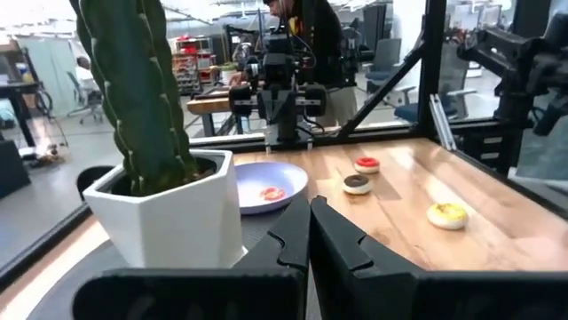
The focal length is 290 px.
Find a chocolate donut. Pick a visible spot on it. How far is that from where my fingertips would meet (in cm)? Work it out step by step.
Where the fingertips would meet: pixel (313, 213), depth ≈ 11.0 cm
Chocolate donut: pixel (356, 182), depth ≈ 50.0 cm
Forward = object depth − fingertip depth = 50.0 − 11.0 = 39.0 cm
Right of the fingertips ≈ 11.1 cm
Down from the fingertips ≈ 1.5 cm
Straight-line distance = √(forward² + right² + down²) = √(39.0² + 11.1² + 1.5²) = 40.6 cm
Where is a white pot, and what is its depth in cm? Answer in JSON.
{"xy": [172, 229], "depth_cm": 25.0}
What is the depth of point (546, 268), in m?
0.305
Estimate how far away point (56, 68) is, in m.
3.701
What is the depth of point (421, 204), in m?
0.444
